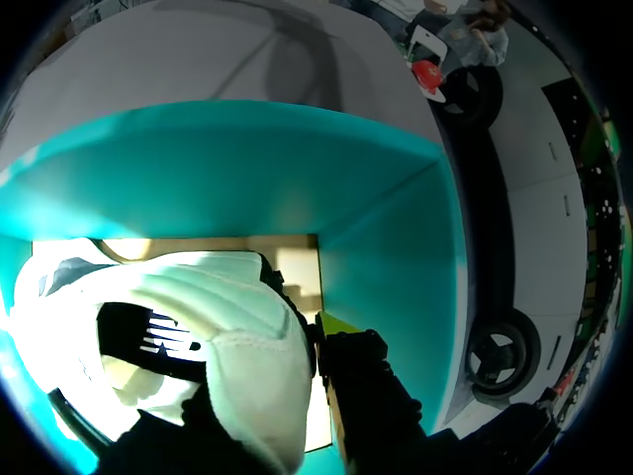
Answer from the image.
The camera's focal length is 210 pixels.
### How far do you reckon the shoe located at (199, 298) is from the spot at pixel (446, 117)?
263.2 centimetres

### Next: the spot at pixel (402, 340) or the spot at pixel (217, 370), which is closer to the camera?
The spot at pixel (217, 370)

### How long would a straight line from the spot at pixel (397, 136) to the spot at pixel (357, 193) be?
4.2 centimetres

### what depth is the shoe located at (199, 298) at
7.5 centimetres

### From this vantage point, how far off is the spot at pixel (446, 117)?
168.4 centimetres

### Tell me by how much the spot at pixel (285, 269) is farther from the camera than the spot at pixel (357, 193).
7.7 centimetres

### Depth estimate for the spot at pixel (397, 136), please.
5.9 centimetres

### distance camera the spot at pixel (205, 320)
7.1 centimetres

